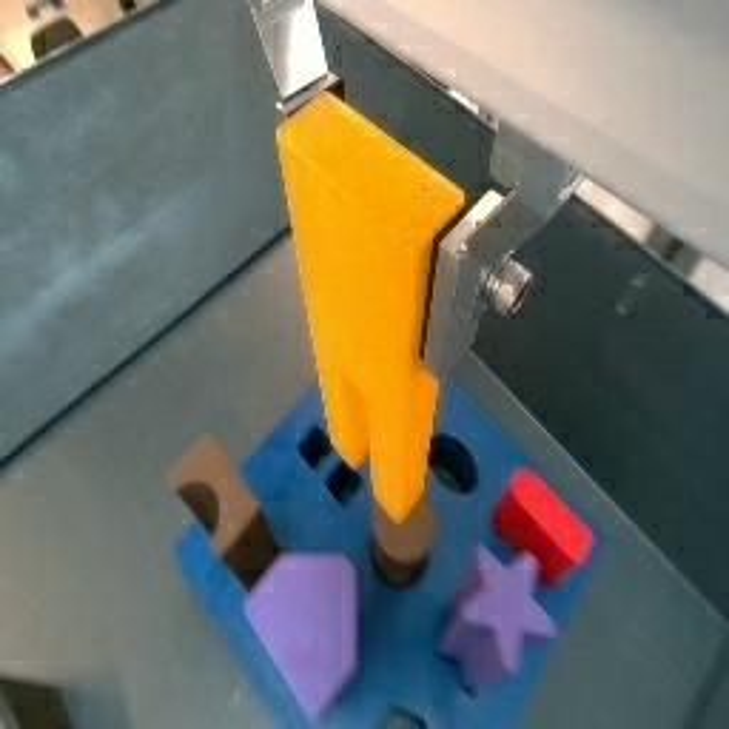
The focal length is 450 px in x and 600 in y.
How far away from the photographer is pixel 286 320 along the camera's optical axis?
18.43 inches

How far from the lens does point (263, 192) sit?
1.662 ft

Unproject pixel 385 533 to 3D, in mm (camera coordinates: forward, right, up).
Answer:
(279, 19, -80)

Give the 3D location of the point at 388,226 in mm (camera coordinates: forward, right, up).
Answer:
(112, 8, 26)

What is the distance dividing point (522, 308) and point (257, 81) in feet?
1.130

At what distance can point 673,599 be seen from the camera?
0.352m

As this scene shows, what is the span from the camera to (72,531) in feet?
1.257

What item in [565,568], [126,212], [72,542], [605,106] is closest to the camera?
[605,106]

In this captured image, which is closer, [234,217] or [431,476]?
[431,476]

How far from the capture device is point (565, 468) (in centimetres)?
39.8

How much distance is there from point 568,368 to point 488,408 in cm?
7.7

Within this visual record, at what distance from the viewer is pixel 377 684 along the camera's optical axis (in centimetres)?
29.0

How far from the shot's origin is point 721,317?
11.34 inches

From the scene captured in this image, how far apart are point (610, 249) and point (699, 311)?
0.064 m

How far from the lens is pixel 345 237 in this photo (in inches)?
5.02

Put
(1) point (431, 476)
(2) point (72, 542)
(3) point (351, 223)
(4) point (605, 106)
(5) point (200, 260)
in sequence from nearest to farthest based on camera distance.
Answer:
(4) point (605, 106) → (3) point (351, 223) → (1) point (431, 476) → (2) point (72, 542) → (5) point (200, 260)

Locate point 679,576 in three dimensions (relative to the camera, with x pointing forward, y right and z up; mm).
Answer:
(359, 263, -130)

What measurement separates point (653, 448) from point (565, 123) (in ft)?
1.149

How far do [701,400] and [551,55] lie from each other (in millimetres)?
329

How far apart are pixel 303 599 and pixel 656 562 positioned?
12.34 inches

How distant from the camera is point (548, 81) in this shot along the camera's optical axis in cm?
6.7

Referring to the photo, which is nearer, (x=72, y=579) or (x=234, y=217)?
(x=72, y=579)

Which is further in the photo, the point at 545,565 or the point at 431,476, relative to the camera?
the point at 431,476
